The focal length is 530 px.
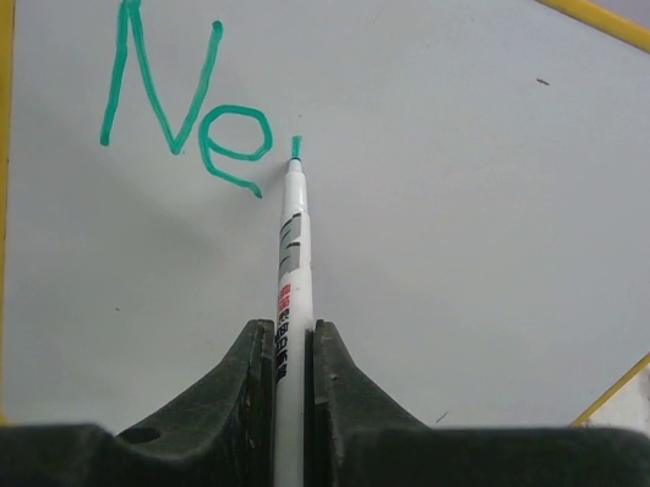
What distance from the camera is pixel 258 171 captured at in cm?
20.0

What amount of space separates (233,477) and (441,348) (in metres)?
0.22

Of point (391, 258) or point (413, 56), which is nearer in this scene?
point (413, 56)

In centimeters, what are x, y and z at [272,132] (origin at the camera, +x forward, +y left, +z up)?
(19.1, 1.9, 3.9)

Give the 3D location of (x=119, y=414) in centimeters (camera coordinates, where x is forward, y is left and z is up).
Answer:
(27.3, 10.9, -9.0)

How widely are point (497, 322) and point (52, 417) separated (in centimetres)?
23.5

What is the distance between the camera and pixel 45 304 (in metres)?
0.22

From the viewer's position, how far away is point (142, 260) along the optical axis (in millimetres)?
217

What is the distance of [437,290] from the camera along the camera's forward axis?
9.92 inches

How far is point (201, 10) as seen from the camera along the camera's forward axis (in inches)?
6.40

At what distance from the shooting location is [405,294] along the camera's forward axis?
0.25 metres

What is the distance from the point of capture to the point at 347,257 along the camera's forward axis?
232 millimetres

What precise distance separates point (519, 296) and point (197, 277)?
0.509 feet

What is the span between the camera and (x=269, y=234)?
0.717 ft

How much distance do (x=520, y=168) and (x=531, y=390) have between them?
162mm

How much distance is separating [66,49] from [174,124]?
0.04m

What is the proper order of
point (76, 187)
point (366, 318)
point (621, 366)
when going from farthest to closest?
point (621, 366), point (366, 318), point (76, 187)

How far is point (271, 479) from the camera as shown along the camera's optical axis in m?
0.11

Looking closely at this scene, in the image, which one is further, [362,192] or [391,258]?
[391,258]

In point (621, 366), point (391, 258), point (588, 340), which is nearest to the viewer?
point (391, 258)

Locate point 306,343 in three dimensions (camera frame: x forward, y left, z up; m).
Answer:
(0.136, 0.005, -0.026)

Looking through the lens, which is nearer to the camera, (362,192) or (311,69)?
(311,69)

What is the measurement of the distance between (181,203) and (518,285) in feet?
0.53
